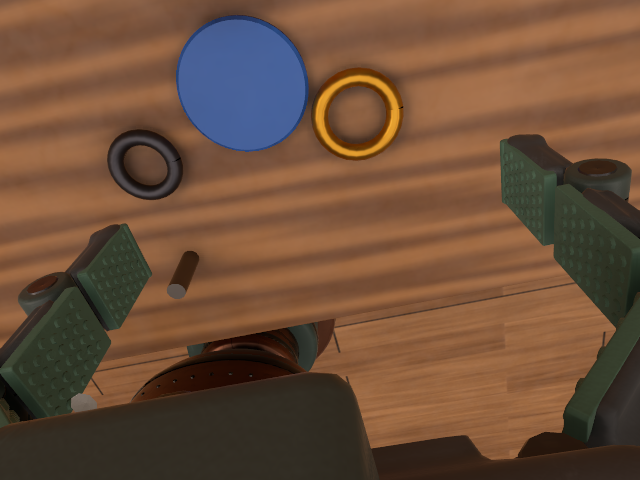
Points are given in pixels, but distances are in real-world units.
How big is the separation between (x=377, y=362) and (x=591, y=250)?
1771 millimetres

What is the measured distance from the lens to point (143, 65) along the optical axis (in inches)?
16.77

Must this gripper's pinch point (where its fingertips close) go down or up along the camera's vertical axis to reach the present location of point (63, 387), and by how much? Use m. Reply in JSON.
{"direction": "down", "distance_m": 0.051}

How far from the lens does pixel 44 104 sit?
443mm

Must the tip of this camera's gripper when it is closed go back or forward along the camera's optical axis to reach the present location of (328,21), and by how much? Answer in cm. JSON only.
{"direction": "forward", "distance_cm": 23.6}

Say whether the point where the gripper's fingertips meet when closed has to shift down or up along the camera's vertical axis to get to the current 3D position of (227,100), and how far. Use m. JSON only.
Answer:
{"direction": "up", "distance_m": 0.122}

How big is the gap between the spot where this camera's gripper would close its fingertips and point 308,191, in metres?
0.323

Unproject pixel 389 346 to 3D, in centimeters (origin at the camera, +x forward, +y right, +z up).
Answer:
(176.6, 26.8, -41.1)

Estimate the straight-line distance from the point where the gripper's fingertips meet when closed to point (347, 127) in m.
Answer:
0.304

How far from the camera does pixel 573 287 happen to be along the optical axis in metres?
1.629

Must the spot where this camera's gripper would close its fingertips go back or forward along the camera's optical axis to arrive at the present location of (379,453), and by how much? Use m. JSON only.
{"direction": "back", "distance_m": 0.116}

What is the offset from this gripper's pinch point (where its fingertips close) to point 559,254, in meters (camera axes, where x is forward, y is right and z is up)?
(-0.041, 0.071, -0.015)

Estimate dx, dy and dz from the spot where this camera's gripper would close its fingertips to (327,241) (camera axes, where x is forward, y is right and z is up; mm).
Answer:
(352, 11, -12)

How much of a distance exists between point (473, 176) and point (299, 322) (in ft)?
0.901

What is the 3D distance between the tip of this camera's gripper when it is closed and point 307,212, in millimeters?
334

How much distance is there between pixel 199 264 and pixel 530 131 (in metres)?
0.388

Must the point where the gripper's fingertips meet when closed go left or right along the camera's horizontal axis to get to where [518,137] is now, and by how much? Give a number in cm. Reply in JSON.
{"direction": "right", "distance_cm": 6.9}

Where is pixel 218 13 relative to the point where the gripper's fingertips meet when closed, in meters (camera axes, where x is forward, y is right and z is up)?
(0.232, -0.087, 0.189)

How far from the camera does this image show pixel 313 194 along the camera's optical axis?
494 millimetres

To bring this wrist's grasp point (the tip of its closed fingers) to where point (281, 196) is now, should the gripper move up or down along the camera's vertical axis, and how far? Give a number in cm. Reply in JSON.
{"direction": "up", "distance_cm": 3.6}
